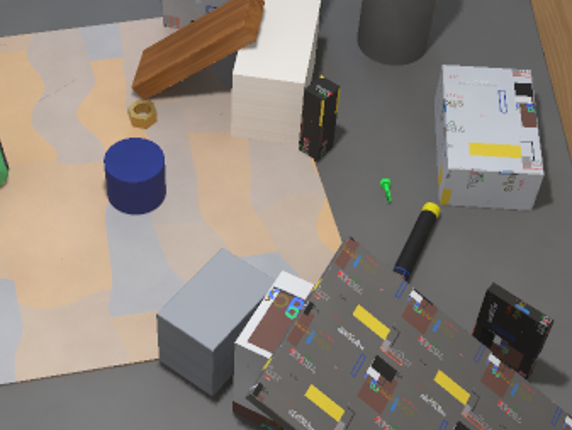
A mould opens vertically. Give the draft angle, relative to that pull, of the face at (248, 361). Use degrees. 0 deg
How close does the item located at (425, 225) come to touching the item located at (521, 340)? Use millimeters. 57 millimeters
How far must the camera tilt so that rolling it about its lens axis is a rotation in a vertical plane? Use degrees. 50 deg
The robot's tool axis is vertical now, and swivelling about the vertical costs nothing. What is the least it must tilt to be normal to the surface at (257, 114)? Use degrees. 90 deg
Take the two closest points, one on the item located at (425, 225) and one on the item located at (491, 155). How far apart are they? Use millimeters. 10 millimeters
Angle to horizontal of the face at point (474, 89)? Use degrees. 0 deg
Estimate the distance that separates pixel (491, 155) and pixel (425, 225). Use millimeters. 67 millimeters
